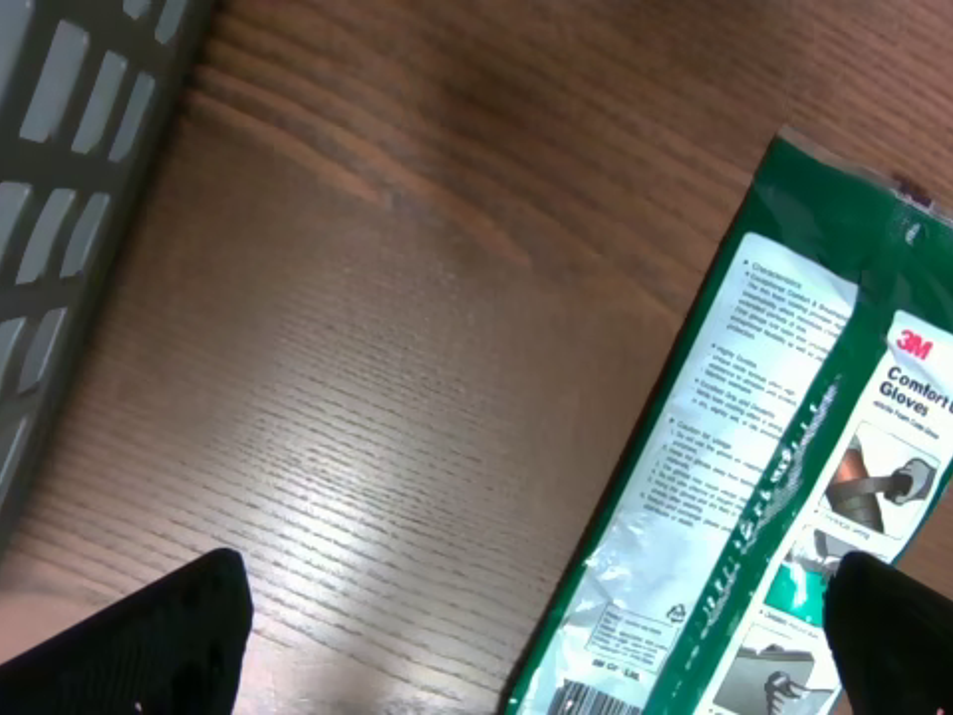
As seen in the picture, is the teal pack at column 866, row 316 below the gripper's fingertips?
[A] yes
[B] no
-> [B] no
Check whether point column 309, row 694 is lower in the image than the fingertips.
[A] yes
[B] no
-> [A] yes
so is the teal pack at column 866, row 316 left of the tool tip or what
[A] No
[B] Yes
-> [A] No
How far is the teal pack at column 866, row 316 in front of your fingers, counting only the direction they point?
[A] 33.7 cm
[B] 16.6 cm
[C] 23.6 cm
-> [B] 16.6 cm
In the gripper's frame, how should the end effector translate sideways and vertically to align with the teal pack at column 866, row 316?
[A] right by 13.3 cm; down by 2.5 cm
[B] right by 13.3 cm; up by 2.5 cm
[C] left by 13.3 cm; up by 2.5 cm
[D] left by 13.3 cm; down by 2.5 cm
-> [A] right by 13.3 cm; down by 2.5 cm
